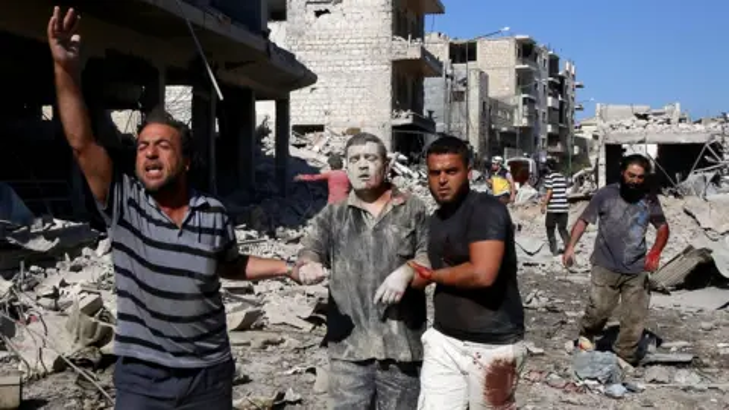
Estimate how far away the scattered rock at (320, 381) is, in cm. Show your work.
Endpoints: (323, 367), (319, 393)
Real size ≈ 17.9 cm
Size in the image = sqrt((323 - 319)^2 + (393 - 367)^2) = 26 px
Focal length ≈ 800 px
Depth = focal length * real size / size in the image = 800 * 17.9 / 26 = 550.8 cm
